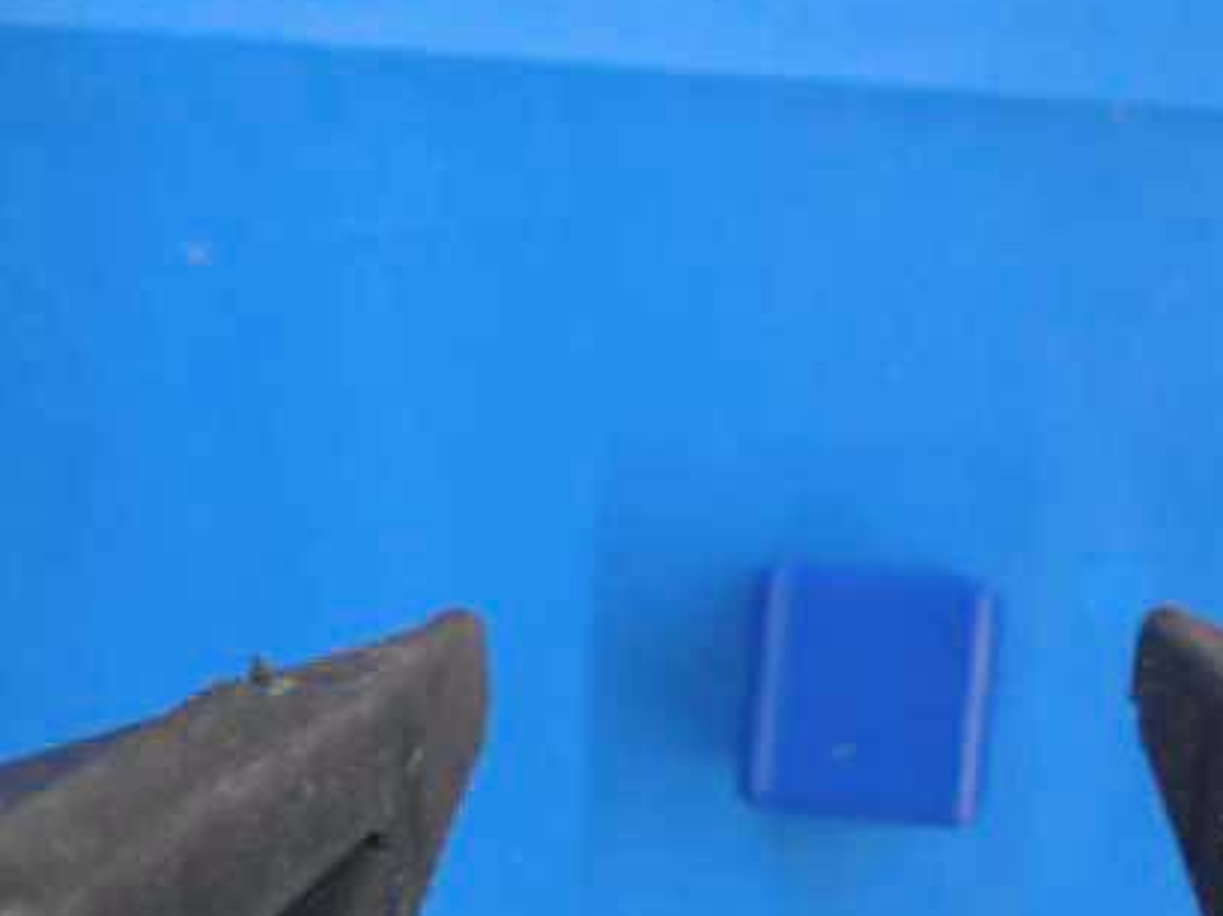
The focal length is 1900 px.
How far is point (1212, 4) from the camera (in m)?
0.342
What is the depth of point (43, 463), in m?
0.340
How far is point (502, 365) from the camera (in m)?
0.343
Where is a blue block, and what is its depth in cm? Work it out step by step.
Pixel: (869, 693)
Edges: (858, 819), (879, 566)
Apparent size = √((879 - 858)² + (819 - 566)²) = 254 px
True size ≈ 4.1 cm
Depth = focal length × true size / apparent size = 1900 × 4.1 / 254 = 30.7 cm
